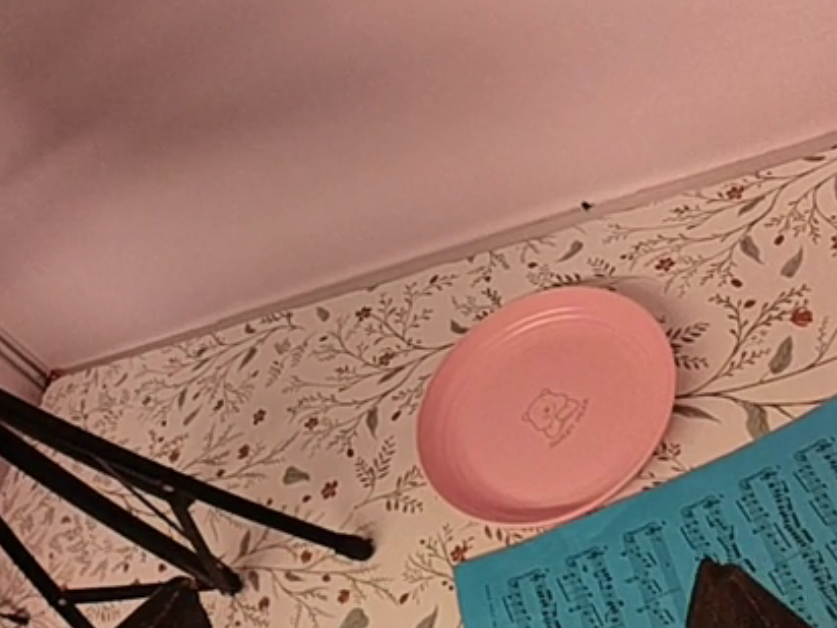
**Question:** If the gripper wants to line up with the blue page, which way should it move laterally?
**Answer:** right

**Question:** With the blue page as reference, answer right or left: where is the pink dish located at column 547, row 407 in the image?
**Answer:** left

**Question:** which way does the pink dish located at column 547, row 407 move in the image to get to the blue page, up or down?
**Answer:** down

